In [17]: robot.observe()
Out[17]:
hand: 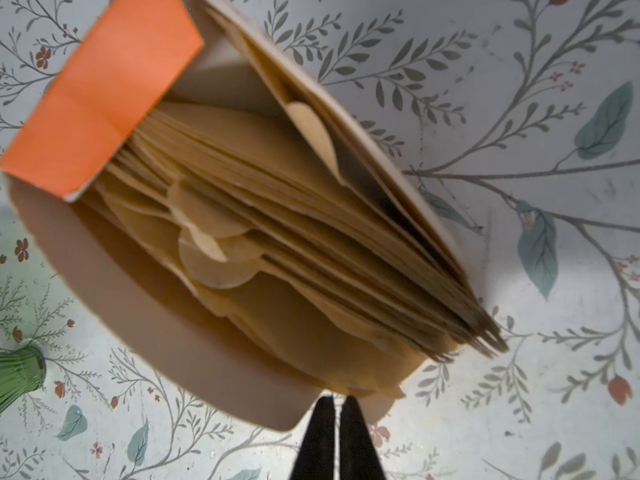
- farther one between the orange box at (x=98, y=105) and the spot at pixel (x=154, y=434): The spot at pixel (x=154, y=434)
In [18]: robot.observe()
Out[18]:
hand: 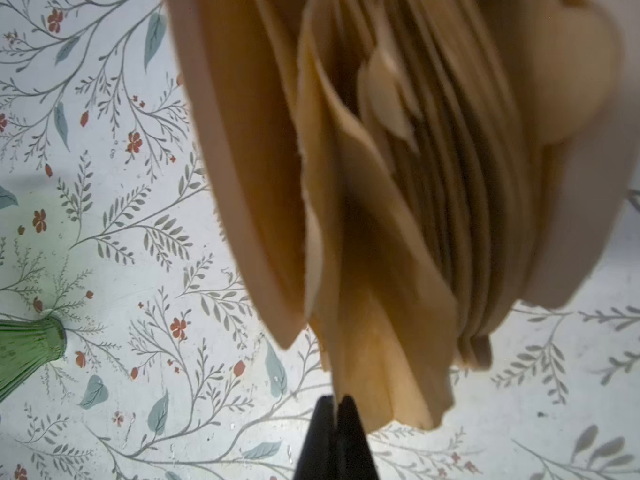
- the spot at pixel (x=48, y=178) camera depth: 24.1 cm
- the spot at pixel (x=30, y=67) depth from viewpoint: 24.0 cm
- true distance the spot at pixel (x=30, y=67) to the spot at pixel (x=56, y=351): 19.5 cm
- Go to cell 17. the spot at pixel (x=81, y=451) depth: 23.5 cm
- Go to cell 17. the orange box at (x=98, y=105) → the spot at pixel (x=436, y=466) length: 18.3 cm
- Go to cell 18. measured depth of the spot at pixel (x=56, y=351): 24.4 cm
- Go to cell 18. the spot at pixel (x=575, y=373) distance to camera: 12.6 cm
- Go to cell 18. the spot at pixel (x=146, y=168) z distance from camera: 20.6 cm
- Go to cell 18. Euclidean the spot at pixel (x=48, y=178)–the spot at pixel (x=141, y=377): 15.2 cm
